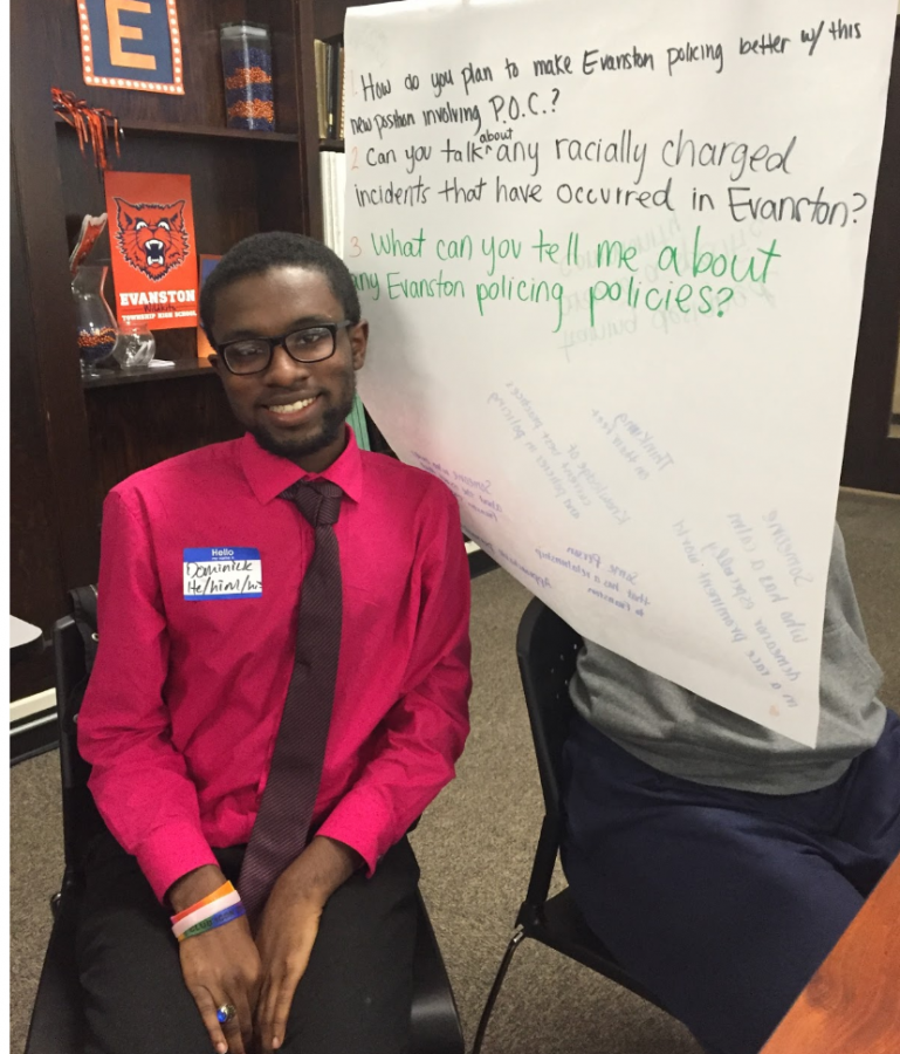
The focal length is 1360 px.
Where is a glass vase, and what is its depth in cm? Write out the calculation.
Position in the image: (93, 319)
Opposite edges: (90, 264), (96, 377)
Size in pixels = √((96 - 90)² + (377 - 264)²) = 113 px
Actual size ≈ 20.4 cm
Distance = focal length × actual size / size in pixels = 1360 × 20.4 / 113 = 245.5 cm
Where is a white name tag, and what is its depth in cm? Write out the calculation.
Position in the image: (222, 573)
Opposite edges: (184, 574), (261, 572)
Size in pixels = √((261 - 184)² + (574 - 572)²) = 77 px
Actual size ≈ 7.8 cm
Distance = focal length × actual size / size in pixels = 1360 × 7.8 / 77 = 137.8 cm
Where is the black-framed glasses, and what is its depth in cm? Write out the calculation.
Position in the image: (288, 341)
Opposite edges: (222, 360), (355, 324)
Size in pixels = √((355 - 222)² + (360 - 324)²) = 138 px
Actual size ≈ 14.0 cm
Distance = focal length × actual size / size in pixels = 1360 × 14.0 / 138 = 138.0 cm
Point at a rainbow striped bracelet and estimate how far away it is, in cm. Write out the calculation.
Position in the image: (208, 912)
Opposite edges: (172, 932), (240, 896)
Size in pixels = √((240 - 172)² + (932 - 896)²) = 77 px
Actual size ≈ 7.3 cm
Distance = focal length × actual size / size in pixels = 1360 × 7.3 / 77 = 128.9 cm
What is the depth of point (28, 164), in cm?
218.5
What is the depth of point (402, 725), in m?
1.44
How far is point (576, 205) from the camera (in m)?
1.28
